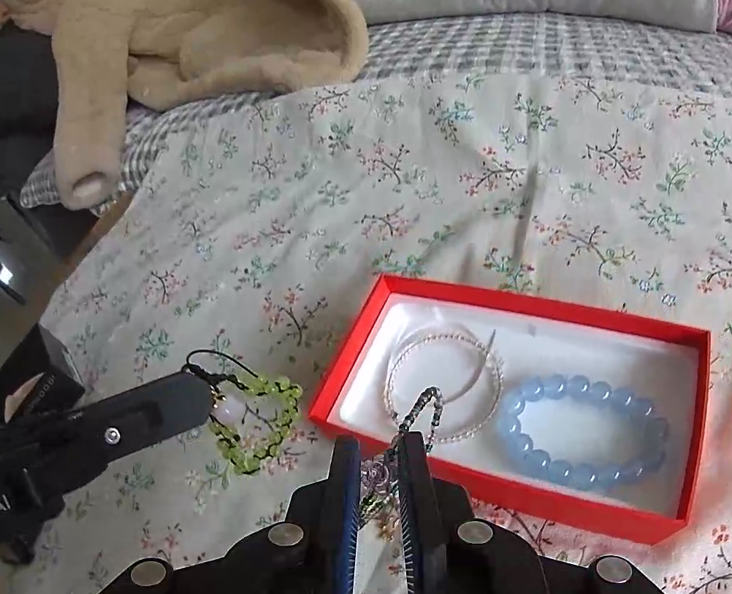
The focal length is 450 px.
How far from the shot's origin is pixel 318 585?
66 mm

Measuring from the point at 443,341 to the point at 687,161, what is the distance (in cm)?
28.4

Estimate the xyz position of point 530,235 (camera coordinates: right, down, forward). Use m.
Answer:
(0.116, -0.045, 0.304)

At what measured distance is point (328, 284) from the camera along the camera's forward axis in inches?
13.40

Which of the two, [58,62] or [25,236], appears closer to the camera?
[58,62]

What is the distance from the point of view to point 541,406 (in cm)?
18.9

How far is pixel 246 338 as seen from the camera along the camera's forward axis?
32.9 centimetres

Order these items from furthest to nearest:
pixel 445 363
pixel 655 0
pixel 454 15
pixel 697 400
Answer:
pixel 454 15 → pixel 655 0 → pixel 445 363 → pixel 697 400

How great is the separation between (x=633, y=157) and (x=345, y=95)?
11.88 inches

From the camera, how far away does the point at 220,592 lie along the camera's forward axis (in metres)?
0.06

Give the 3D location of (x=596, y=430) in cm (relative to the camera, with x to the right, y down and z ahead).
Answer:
(10.1, 5.7, 17.3)

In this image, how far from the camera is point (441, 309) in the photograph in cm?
24.1

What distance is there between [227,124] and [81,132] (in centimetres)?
39.3

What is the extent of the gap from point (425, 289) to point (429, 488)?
0.524ft

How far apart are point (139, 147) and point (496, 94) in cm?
60.3

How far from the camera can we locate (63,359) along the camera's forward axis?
14.72 inches

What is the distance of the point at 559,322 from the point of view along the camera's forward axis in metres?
0.21

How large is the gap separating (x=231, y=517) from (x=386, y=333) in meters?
0.15

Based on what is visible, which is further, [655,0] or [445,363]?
[655,0]

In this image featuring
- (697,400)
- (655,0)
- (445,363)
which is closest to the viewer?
(697,400)

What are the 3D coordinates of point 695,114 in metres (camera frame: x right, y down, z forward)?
(0.296, -0.175, 0.305)

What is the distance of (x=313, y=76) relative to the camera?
0.48 metres

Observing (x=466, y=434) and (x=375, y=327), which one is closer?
(x=466, y=434)
